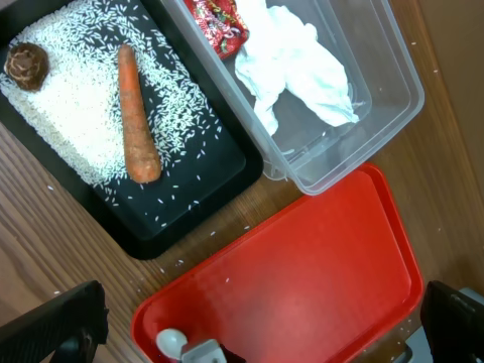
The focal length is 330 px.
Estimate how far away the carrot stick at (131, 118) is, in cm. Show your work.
True size ≈ 12.7 cm
Edges: (118, 62), (147, 182)
Apparent size = sqrt((147 - 118)^2 + (182 - 62)^2) = 123 px
Depth = focal length * true size / apparent size = 330 * 12.7 / 123 = 34.1 cm
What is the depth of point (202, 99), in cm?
38.6
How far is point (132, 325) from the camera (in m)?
0.404
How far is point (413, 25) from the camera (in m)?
0.470
